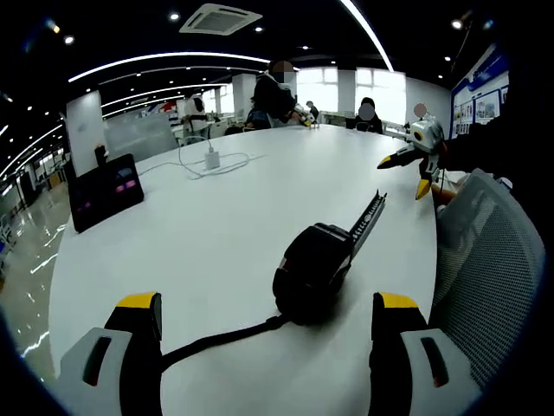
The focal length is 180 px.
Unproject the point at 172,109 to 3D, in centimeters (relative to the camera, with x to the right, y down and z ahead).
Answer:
(-331.9, -335.9, 477.6)

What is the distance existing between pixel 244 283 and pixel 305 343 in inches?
3.91

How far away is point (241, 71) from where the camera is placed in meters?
4.832

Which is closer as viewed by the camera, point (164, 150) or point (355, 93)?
point (164, 150)

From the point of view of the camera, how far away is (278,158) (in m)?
0.633

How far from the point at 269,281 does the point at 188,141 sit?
10.179 ft

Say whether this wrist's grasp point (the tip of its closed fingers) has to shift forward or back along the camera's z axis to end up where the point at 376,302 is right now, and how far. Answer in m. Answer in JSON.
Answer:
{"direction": "back", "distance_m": 0.024}

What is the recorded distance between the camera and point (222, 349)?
13.0 cm

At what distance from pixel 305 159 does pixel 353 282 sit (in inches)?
19.64

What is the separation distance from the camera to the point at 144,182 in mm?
509

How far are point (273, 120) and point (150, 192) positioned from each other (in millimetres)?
1339

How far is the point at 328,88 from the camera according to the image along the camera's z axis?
4.527 metres

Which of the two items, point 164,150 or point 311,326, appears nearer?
point 311,326

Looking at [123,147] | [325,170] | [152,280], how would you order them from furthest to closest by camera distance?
1. [123,147]
2. [325,170]
3. [152,280]

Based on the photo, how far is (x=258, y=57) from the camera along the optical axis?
3.810 m

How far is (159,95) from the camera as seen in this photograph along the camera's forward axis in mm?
4545

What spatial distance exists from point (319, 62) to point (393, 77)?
2.296 m

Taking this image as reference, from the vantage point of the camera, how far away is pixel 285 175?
1.604 ft

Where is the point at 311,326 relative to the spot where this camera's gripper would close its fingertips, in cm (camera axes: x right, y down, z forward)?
(3.5, 5.6, 3.7)

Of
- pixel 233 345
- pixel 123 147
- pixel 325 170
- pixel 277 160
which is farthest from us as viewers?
pixel 123 147

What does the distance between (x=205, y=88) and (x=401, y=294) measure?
24.135 feet

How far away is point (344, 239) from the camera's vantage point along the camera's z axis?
13.5cm

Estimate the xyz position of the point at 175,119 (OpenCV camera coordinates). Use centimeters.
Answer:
(-308.2, -290.0, 471.2)

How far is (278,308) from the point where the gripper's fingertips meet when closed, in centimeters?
5.5

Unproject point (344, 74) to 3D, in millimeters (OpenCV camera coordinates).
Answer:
(2084, -3888, 3892)

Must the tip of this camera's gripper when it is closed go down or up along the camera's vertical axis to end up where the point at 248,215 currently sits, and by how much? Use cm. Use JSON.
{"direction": "up", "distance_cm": 5.0}
